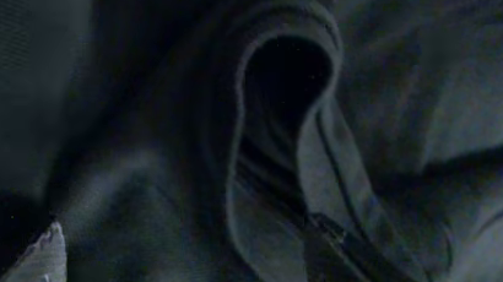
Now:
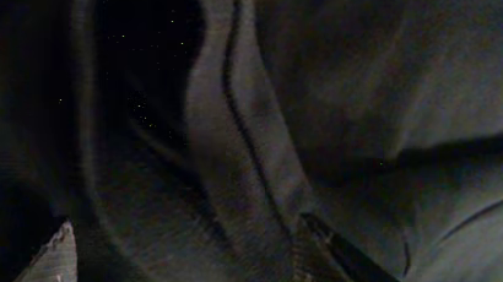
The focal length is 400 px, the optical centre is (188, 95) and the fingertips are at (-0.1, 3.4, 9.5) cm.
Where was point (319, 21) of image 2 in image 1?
[362, 59]
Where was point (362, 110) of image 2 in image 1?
[396, 131]
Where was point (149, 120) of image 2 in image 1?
[246, 146]
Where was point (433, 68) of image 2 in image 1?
[446, 92]
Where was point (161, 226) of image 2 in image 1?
[271, 235]
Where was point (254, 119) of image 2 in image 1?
[336, 143]
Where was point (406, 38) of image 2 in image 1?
[425, 70]
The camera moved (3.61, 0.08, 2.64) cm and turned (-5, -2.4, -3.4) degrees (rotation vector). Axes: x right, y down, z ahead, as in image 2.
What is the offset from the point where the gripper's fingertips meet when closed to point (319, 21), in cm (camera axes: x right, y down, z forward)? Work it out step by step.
Match in image 1: (362, 59)
Lens distortion: small
Corrected for the turn = (362, 59) rotated by (5, 2.4, 3.4) degrees = (387, 34)
Disparity in x = 387 - 319 = 68 px
Pixels from centre = 387 - 188 = 199 px
Depth = (focal length * move right - pixels from centre * move ahead) / disparity = (400 * 3.61 - 199 * 2.64) / 68 = (1444 - 525.36) / 68 = 918.64 / 68 = 13.5 cm
Right of the camera = (x - centre x) * depth / focal length = (319 - 188) * 13.5 / 400 = 4.4 cm
Down from the camera = (y - centre y) * depth / focal length = (21 - 95) * 13.5 / 400 = -2.5 cm
Offset = (right, down, depth) - fingertips = (4.4, -2.5, 13.5) - (-0.1, 3.4, 9.5) = (4.5, -5.9, 4.0) cm
Would the fingertips close on that exact spot? no
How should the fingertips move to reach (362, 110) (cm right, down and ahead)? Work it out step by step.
Match in image 1: (396, 131)
Lens distortion: small
Corrected for the turn = (396, 131) rotated by (5, 2.4, 3.4) degrees = (415, 109)
Disparity in x = 415 - 362 = 53 px
Pixels from centre = 415 - 188 = 227 px
Depth = (focal length * move right - pixels from centre * move ahead) / disparity = (400 * 3.61 - 227 * 2.64) / 53 = (1444 - 599.28) / 53 = 844.72 / 53 = 15.9 cm
Right of the camera = (x - centre x) * depth / focal length = (362 - 188) * 15.9 / 400 = 6.9 cm
Down from the camera = (y - centre y) * depth / focal length = (110 - 95) * 15.9 / 400 = 0.6 cm
Offset = (right, down, depth) - fingertips = (6.9, 0.6, 15.9) - (-0.1, 3.4, 9.5) = (7.0, -2.8, 6.4) cm
Would the fingertips close on that exact spot? no
